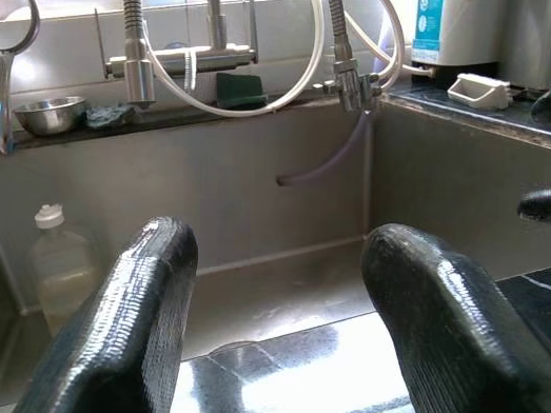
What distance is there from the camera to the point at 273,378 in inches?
5.46

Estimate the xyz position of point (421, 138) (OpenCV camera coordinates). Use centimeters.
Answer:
(17.2, -8.0, 50.8)

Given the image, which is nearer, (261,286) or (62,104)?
(62,104)

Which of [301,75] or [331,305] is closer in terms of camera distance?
[331,305]

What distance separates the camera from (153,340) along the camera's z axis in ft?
0.20

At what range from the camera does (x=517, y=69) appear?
48.7cm

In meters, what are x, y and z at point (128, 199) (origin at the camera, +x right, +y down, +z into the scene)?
(-0.194, -0.009, 0.546)

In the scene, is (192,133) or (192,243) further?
(192,133)

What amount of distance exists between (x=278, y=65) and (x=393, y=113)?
17.0cm

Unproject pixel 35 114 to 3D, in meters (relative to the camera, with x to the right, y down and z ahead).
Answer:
(-0.280, -0.107, 0.476)

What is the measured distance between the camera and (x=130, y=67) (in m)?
0.33

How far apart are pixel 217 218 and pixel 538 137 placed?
388 mm

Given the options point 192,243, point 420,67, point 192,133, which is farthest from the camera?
point 420,67

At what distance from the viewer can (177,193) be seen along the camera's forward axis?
0.56 meters

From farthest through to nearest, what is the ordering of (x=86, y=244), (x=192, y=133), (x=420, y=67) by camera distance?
(x=420, y=67) > (x=192, y=133) > (x=86, y=244)

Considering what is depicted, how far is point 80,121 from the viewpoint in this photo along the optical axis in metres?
0.51

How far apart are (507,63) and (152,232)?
53.9 cm

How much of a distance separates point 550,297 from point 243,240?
1.560 ft

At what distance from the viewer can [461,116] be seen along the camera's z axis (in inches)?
17.71

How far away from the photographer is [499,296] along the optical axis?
0.219 ft

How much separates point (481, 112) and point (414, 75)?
176 mm

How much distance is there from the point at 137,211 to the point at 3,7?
280 millimetres

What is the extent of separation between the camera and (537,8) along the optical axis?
1.493ft
